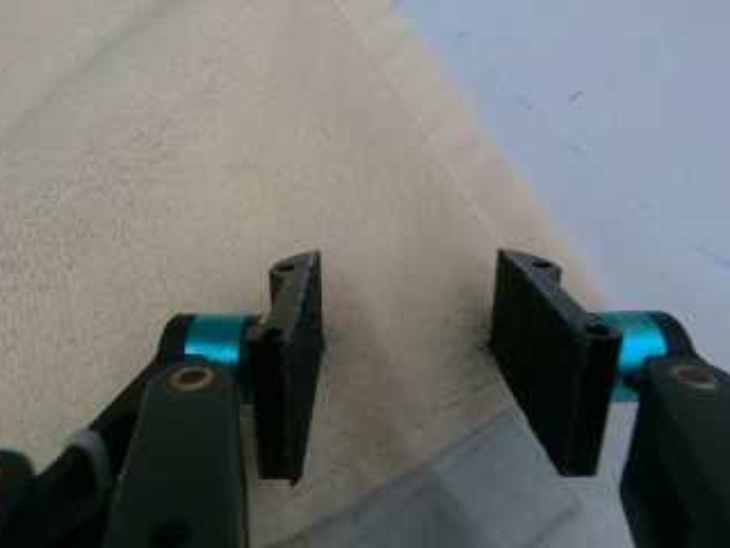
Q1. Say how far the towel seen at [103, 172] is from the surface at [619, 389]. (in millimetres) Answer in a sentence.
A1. The segment joining the towel seen at [103, 172] and the surface at [619, 389] has a length of 131 mm.

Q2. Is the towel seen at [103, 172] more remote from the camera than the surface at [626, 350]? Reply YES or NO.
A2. YES

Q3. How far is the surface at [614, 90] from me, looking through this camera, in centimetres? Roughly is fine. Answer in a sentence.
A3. The surface at [614, 90] appears at a camera distance of 13 cm.

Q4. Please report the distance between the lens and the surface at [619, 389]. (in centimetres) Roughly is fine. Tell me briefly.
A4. The surface at [619, 389] is at a depth of 7 cm.

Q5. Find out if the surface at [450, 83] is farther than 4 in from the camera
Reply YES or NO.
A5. YES

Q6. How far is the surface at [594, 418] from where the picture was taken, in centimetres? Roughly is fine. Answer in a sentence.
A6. The surface at [594, 418] lies at roughly 7 cm from the camera.

